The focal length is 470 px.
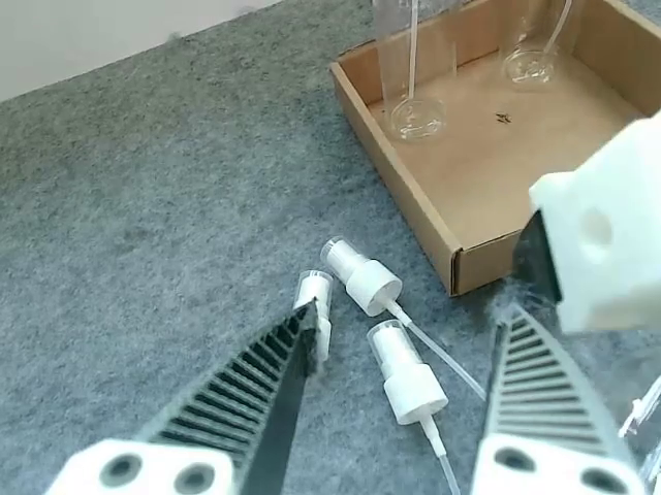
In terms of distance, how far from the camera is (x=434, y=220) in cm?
21.1

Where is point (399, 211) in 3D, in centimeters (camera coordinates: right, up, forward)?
(4.1, 1.9, 27.1)

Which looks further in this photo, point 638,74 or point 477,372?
point 638,74

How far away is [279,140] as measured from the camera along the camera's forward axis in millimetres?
326

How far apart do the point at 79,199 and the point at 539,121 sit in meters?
0.310

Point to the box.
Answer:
[413,175]

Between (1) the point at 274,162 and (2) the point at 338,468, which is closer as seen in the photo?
(2) the point at 338,468

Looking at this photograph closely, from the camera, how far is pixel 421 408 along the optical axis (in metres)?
0.191

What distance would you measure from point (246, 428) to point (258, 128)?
282mm

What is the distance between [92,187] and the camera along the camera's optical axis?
0.335m

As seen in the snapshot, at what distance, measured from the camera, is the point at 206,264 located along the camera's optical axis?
0.906 ft

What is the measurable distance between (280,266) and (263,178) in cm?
7.2

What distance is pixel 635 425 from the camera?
18.5 centimetres

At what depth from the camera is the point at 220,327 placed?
0.821 ft

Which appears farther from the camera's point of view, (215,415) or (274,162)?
(274,162)

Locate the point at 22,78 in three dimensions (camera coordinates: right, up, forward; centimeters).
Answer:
(-26.8, 14.6, 40.8)

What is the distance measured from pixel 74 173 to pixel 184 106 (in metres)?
0.096

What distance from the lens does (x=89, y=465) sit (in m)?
0.072
